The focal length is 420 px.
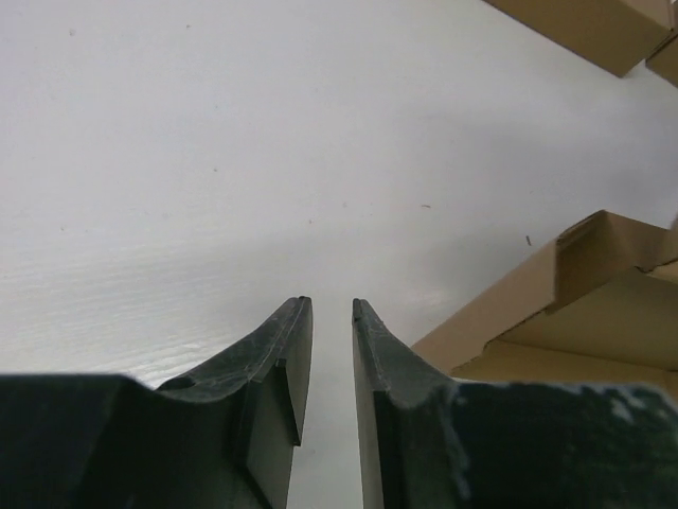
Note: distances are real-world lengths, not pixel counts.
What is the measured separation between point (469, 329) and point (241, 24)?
0.286 metres

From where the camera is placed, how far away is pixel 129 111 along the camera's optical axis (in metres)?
0.262

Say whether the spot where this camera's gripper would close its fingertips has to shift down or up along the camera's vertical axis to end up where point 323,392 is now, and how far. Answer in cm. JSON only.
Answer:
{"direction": "down", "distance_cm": 5.9}

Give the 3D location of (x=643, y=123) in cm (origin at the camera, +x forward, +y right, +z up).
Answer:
(45.0, 33.0, 14.8)

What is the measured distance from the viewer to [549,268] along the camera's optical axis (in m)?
0.155

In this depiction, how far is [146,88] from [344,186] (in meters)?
0.147

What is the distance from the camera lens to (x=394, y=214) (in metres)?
0.295

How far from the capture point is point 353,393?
0.237m

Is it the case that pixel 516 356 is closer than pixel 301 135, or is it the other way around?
pixel 516 356

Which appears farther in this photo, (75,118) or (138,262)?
(75,118)

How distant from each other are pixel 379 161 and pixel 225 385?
0.850ft

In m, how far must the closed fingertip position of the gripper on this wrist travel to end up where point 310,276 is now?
0.108

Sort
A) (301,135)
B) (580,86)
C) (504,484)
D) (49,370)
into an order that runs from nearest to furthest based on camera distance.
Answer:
(504,484) < (49,370) < (301,135) < (580,86)

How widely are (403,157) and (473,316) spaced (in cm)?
16.3

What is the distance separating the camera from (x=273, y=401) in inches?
3.23

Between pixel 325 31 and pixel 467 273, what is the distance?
23.3 centimetres

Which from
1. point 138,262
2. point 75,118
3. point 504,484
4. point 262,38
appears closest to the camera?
point 504,484

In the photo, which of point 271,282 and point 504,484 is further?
point 271,282

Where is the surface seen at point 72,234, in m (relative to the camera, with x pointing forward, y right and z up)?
(0.223, -0.147, 0.013)

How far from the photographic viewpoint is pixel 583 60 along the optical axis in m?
0.461

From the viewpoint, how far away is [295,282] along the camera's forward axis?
0.827 feet

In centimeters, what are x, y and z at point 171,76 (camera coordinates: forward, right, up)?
(28.2, -11.8, 12.5)

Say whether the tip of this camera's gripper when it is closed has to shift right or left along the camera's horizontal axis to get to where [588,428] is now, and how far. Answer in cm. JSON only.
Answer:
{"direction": "right", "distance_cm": 2.4}

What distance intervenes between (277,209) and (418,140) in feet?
0.447

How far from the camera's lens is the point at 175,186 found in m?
0.252

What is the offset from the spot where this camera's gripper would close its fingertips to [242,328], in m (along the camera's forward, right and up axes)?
(0.082, -0.052, -0.023)

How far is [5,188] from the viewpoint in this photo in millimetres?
222
